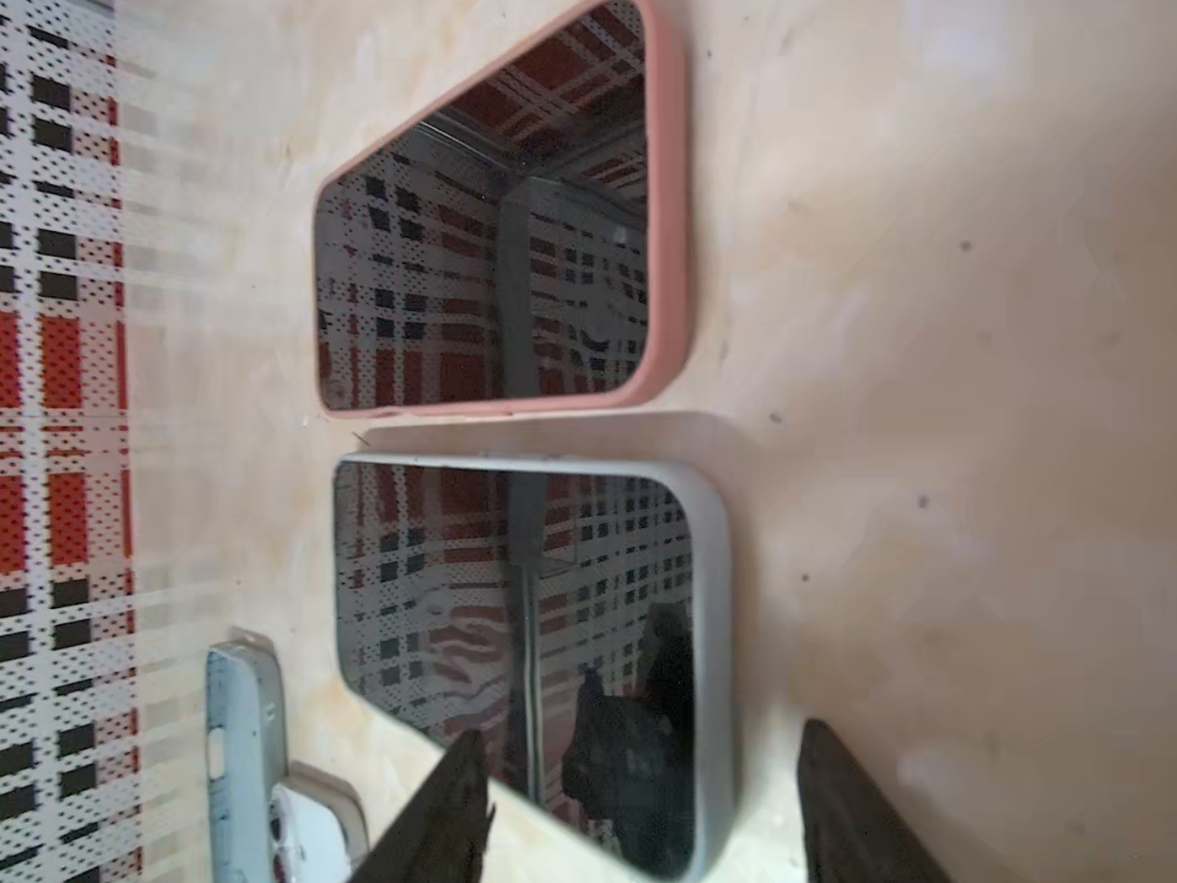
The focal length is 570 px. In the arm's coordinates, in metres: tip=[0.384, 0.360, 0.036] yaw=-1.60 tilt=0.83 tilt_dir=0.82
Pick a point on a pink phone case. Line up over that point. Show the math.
Pink phone case: pixel (663, 44)
Going straight down, the gripper lands at: (669, 741)
Error right in the image ~ 0.003 m
Error up in the image ~ 0.119 m
Image right, in the arm's axes = (cos(yaw), sin(yaw)) = (cos(-1.60), sin(-1.60)) = (-0.029, -1.000)
Image up, in the arm's axes = (-sin(yaw), cos(yaw)) = (1.000, -0.029)
Move = error right * image right + error up * image up = 0.003 * (-0.029, -1.000) + 0.119 * (1.000, -0.029) = (0.119, -0.006) m
New position = tip + move = (0.384, 0.360) + (0.119, -0.006) = (0.503, 0.354) m
Distance to move = sqrt(0.119**2 + (-0.006)**2) = 0.119 m
Lined up already (within 0.02 m)? 0.119 >= 0.02, so no
